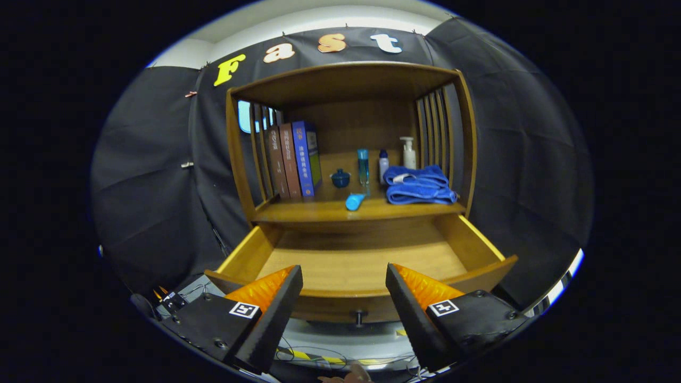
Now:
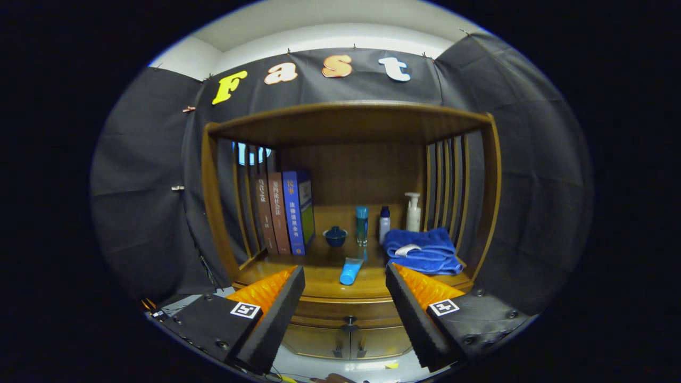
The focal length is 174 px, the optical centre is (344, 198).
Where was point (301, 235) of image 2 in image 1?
[310, 177]
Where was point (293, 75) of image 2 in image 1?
[291, 53]
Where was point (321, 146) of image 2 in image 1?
[322, 105]
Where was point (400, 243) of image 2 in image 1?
[397, 173]
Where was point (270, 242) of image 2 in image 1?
[282, 186]
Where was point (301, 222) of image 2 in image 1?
[309, 164]
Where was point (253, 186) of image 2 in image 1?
[266, 138]
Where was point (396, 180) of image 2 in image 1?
[391, 129]
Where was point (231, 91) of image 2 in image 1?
[231, 73]
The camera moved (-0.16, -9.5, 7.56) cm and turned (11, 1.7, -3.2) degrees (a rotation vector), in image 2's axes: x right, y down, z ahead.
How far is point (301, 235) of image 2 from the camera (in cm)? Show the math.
In image 1: (310, 177)
Lens distortion: too large to triangulate
Depth ≈ 46.2 cm
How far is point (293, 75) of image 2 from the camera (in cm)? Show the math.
In image 1: (291, 53)
Lens distortion: too large to triangulate
Depth ≈ 80.6 cm
